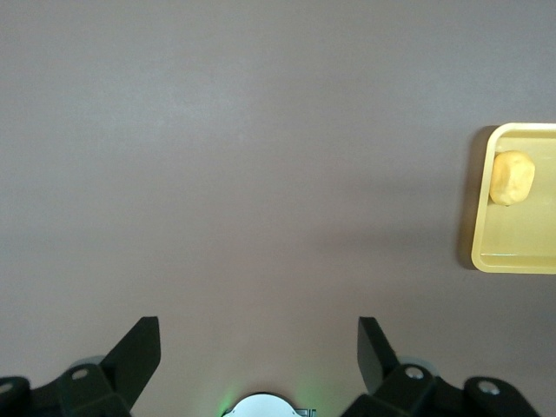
The actual distance between the spot at x=254, y=63 and the spot at x=482, y=122 is close to 40 centimeters.
The actual distance between the spot at x=76, y=287 and the spot at x=386, y=233 is close to 62 centimeters.
The actual distance between the spot at x=371, y=40 and the spot at x=512, y=12 is close to 22 centimeters.
Looking at the spot at x=482, y=122 and the spot at x=229, y=342, the camera sits closer to the spot at x=482, y=122.
